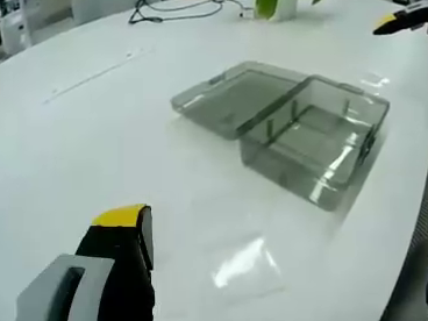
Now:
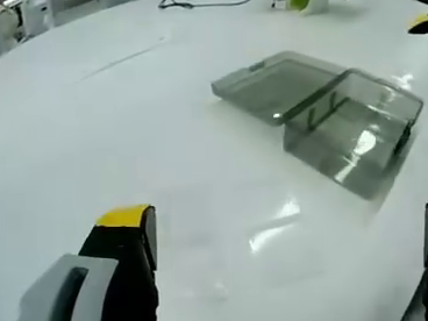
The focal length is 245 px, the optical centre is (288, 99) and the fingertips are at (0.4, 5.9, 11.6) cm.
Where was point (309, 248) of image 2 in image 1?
[270, 265]
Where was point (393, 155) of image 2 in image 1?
[357, 162]
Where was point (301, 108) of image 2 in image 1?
[259, 120]
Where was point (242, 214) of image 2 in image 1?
[202, 232]
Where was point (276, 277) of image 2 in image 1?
[237, 295]
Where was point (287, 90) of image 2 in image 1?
[247, 101]
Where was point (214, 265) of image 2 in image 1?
[177, 283]
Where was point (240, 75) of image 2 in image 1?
[199, 89]
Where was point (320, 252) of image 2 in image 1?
[281, 270]
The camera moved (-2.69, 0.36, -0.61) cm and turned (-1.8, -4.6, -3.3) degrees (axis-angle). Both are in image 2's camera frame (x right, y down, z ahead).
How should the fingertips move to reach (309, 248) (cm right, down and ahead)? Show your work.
In image 1: (270, 265)
Lens distortion: too large to triangulate
Depth ≈ 17.6 cm
Right of the camera ≈ 1.8 cm
Down from the camera ≈ 12.3 cm
From the fingertips = (right, down, depth) − fingertips = (1.8, 12.3, 17.6) − (0.4, 5.9, 11.6) = (1.4, 6.4, 6.0) cm
If I closed now, would that point be between the fingertips? no
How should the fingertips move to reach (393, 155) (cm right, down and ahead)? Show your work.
In image 1: (357, 162)
Lens distortion: too large to triangulate
Depth ≈ 24.6 cm
Right of the camera ≈ 11.6 cm
Down from the camera ≈ 6.1 cm
From the fingertips = (right, down, depth) − fingertips = (11.6, 6.1, 24.6) − (0.4, 5.9, 11.6) = (11.2, 0.2, 13.0) cm
If I closed now, would that point be between the fingertips? no
